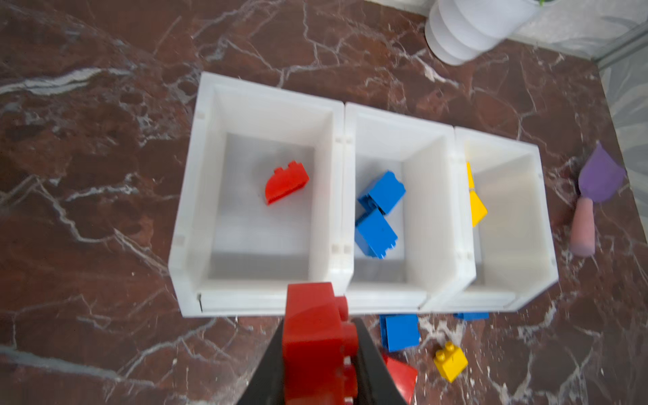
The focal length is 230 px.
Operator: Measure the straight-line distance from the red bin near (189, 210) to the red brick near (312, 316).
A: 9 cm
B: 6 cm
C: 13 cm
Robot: C
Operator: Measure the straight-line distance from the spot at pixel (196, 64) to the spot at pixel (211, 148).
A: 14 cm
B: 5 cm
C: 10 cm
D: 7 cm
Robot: A
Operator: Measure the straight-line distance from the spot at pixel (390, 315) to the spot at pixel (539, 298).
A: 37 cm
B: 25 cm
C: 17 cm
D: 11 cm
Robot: B
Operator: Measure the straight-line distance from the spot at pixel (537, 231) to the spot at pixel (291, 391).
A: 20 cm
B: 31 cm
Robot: B
